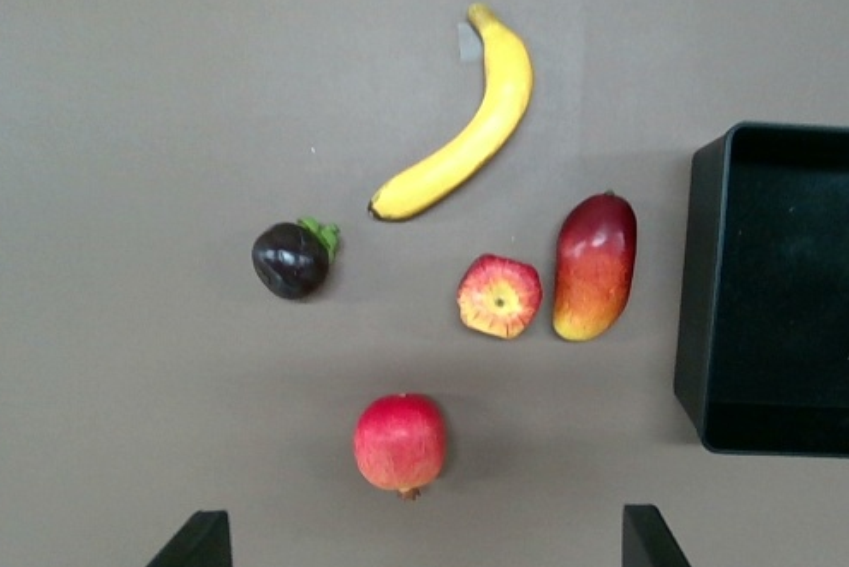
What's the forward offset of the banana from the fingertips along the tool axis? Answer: 37.1 cm
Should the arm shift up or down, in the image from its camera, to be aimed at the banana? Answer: Up
